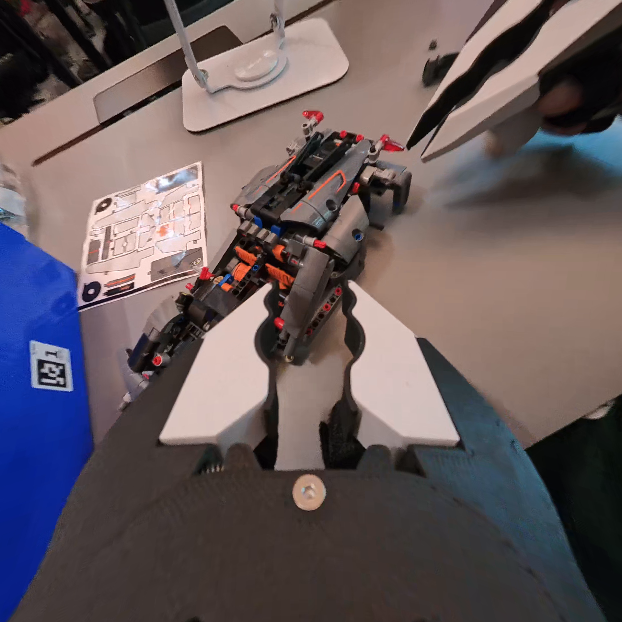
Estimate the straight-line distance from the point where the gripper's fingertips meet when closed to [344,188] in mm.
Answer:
86

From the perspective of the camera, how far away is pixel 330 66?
33.2cm

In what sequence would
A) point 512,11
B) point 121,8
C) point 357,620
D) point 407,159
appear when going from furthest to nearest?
point 121,8 > point 407,159 > point 512,11 > point 357,620

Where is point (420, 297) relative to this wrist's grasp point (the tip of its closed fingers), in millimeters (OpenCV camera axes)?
(85, 5, 50)

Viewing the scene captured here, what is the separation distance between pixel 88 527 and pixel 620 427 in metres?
0.25

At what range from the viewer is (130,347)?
0.781 feet

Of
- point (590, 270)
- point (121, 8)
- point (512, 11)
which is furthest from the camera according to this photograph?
point (121, 8)

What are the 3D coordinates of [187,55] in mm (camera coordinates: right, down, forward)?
(-151, -313, 319)

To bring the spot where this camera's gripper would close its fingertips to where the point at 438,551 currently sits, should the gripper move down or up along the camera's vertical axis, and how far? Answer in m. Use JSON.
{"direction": "down", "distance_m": 0.054}

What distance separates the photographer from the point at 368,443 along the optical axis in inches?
2.80

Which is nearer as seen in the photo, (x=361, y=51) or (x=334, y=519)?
(x=334, y=519)

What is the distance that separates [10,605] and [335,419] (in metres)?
0.18

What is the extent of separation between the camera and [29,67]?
1.39 metres

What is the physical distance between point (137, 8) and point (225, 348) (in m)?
1.37

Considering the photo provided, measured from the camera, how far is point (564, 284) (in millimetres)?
184

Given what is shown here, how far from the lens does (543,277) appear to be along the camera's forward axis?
188 millimetres

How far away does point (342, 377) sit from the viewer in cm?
19.1

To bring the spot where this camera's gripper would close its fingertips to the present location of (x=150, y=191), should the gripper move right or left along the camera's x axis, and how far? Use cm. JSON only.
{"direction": "left", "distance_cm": 19.5}

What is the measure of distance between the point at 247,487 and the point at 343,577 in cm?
2.1

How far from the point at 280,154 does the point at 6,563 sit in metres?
0.36

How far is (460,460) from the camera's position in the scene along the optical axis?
0.190 ft

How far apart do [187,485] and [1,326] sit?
9.40 inches

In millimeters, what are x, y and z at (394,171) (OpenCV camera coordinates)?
(65, -109, 204)

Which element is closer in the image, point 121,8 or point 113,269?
point 113,269

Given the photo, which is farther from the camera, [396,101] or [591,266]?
[396,101]

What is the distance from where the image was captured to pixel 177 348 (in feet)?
0.62

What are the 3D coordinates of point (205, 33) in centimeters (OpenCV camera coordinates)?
(-17.9, -47.3, 44.5)
